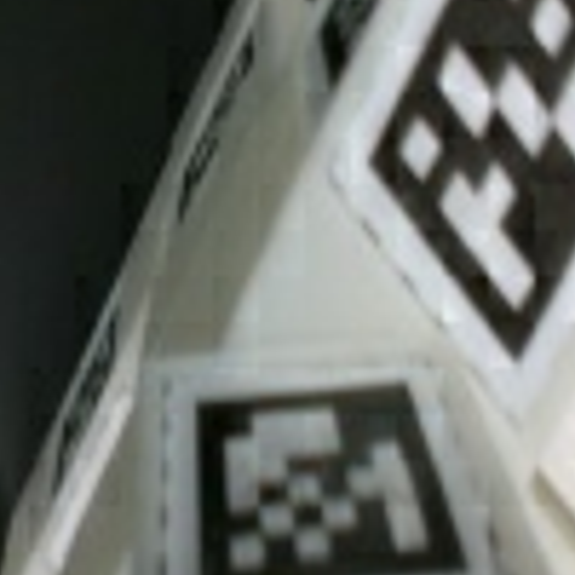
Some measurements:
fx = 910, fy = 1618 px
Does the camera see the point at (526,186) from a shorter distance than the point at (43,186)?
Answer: Yes.
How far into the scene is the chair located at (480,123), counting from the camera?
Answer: 11.0 cm.
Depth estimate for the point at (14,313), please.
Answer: 19.3 cm.
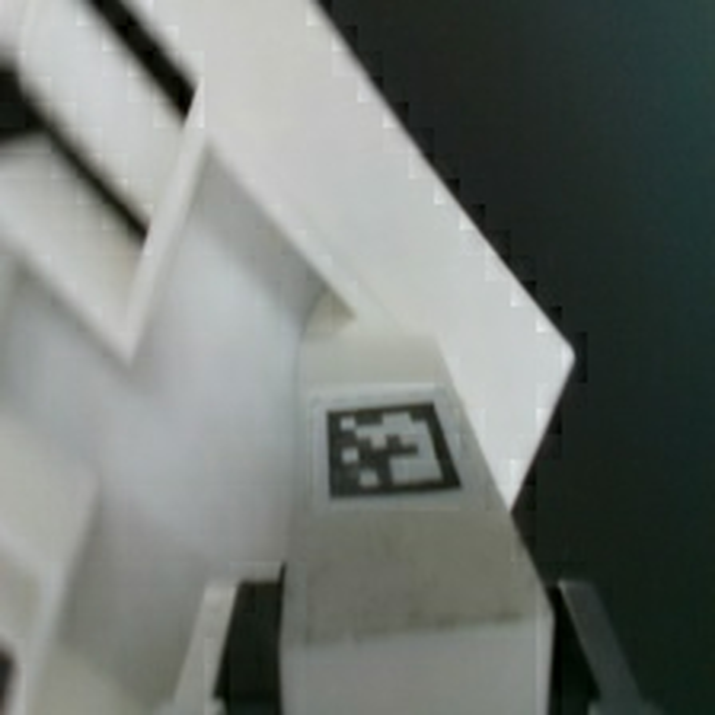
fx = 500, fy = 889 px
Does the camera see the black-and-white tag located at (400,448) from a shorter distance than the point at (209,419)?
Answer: Yes.
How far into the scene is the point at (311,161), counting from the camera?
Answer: 10.8 cm.
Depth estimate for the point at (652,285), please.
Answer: 15.9 cm.
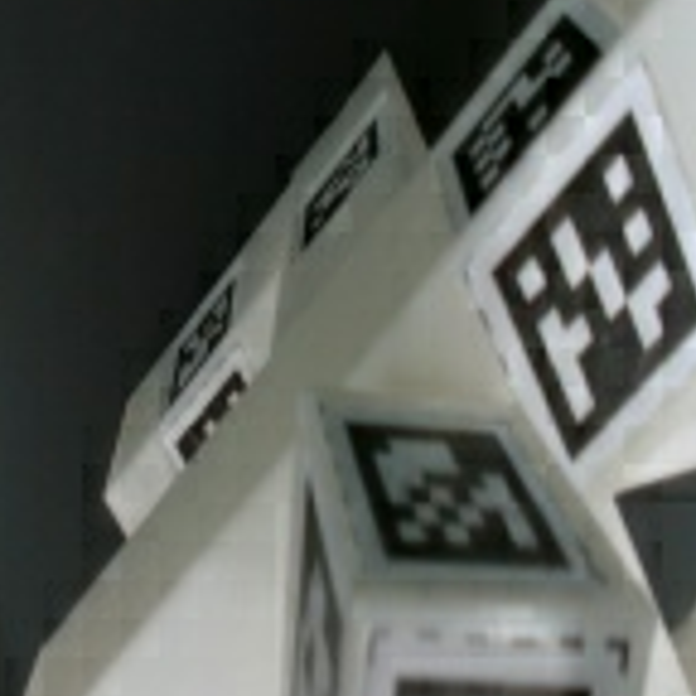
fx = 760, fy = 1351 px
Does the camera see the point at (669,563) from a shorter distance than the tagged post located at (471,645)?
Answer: No.
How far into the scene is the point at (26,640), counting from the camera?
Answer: 23.0 cm.
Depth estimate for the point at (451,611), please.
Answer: 7.6 cm.
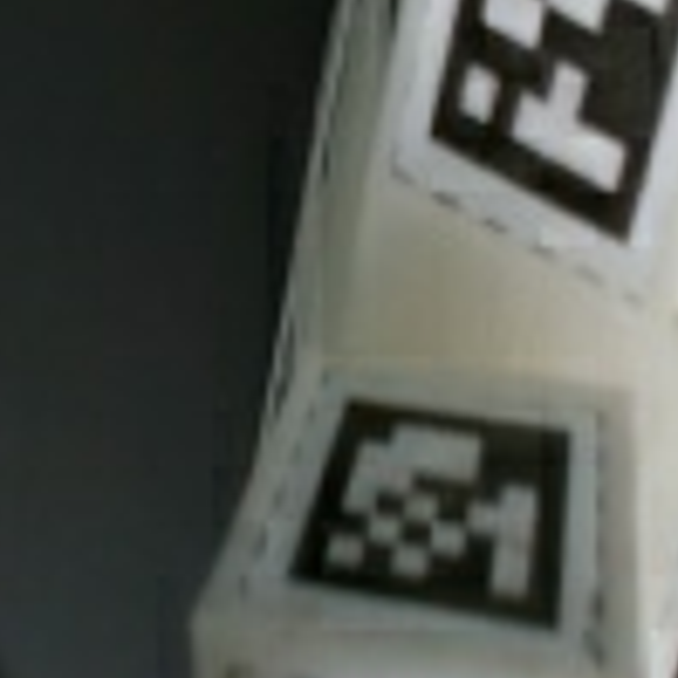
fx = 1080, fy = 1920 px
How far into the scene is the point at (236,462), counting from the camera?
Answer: 22.4 cm.
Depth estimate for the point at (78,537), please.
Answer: 22.8 cm.
